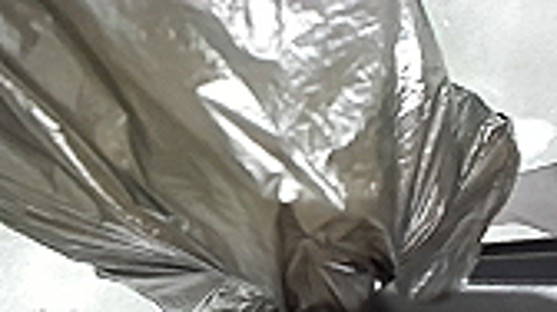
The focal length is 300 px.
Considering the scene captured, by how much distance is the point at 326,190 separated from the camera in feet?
0.43

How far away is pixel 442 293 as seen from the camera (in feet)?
0.50

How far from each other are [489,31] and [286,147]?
3.998ft

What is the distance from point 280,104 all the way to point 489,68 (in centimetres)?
118.4

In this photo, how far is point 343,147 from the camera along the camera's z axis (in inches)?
5.17

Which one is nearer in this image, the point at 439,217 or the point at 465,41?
the point at 439,217

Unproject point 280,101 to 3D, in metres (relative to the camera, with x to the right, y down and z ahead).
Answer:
(0.001, -0.024, 0.133)

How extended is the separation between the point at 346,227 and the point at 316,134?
0.04 metres

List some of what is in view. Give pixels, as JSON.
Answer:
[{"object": "trash bag", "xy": [250, 124]}]

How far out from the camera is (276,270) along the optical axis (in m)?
0.13

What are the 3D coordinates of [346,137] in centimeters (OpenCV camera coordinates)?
(3.0, -0.8, 13.2)

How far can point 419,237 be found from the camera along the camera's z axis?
14.0cm

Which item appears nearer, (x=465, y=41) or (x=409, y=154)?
(x=409, y=154)

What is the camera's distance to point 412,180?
137mm

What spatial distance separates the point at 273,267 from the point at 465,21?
3.787ft

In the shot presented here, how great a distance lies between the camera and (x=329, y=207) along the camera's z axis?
5.13 inches

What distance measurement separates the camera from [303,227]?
13.2cm
